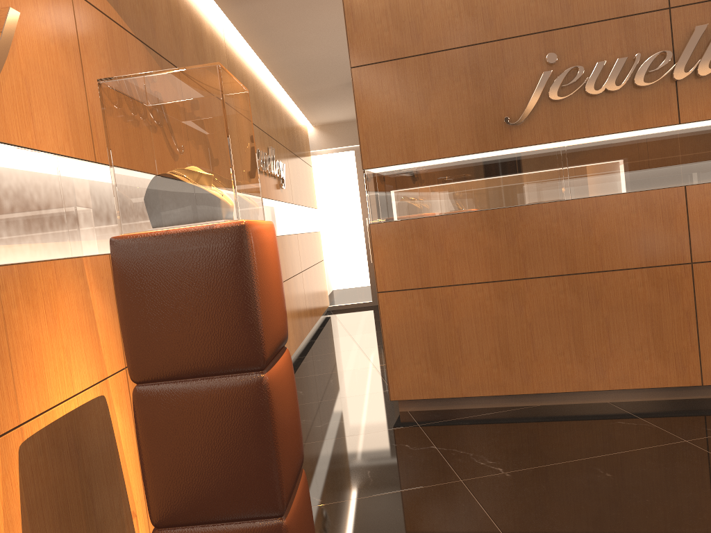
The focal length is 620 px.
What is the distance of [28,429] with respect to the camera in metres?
2.01

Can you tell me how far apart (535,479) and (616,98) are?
8.29 feet

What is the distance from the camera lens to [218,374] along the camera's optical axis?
6.52ft

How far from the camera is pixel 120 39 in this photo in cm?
312

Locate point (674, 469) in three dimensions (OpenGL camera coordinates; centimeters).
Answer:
(165, -105, -318)

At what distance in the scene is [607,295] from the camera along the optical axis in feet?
13.9

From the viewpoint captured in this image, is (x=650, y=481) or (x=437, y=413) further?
(x=437, y=413)

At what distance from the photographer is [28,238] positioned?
2141 mm

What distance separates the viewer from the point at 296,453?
2.20 metres

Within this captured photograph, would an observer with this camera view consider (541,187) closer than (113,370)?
No

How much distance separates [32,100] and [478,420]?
10.9 feet

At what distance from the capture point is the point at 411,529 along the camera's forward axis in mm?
2887

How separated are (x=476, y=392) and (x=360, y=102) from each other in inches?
90.1

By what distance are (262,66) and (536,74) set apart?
12.1ft

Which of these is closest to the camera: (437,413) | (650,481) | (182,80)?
(182,80)

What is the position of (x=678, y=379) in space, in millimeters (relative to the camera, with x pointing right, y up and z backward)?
(2187, -763, -4165)

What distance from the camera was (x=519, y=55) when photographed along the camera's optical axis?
4221 mm

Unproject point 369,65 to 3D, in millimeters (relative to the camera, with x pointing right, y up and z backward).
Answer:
(103, 1459, -4470)

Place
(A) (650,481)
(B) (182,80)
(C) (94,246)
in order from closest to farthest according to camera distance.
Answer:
(B) (182,80), (C) (94,246), (A) (650,481)

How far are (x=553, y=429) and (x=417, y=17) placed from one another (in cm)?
296

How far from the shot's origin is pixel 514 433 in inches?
156

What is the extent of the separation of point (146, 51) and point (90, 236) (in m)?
1.41

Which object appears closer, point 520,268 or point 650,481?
point 650,481
